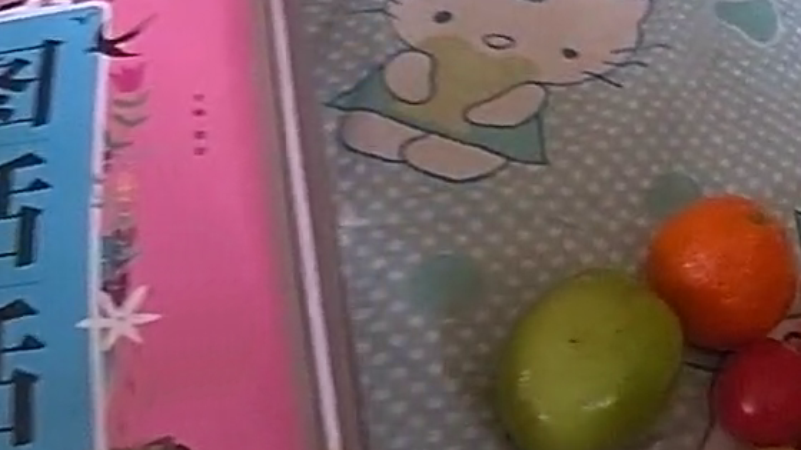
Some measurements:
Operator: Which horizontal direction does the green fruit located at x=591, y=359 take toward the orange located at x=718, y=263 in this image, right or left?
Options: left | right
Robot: right
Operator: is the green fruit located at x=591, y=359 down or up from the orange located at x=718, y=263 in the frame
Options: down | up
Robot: down
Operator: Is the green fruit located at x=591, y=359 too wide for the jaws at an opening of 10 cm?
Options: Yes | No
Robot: No
